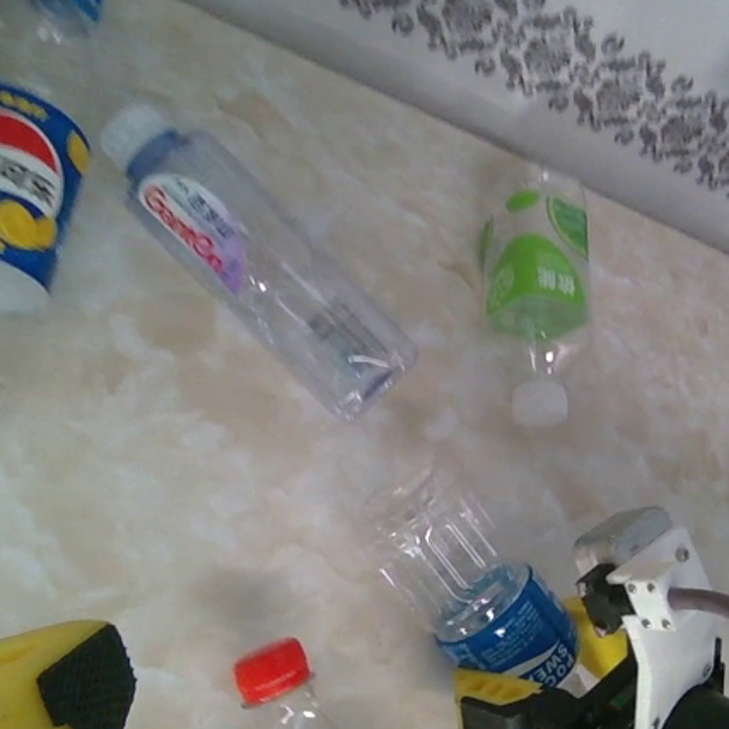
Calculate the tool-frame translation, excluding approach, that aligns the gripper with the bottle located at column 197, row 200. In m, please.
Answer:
left 0.121 and up 0.026
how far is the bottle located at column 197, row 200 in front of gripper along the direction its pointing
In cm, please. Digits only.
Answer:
25.1
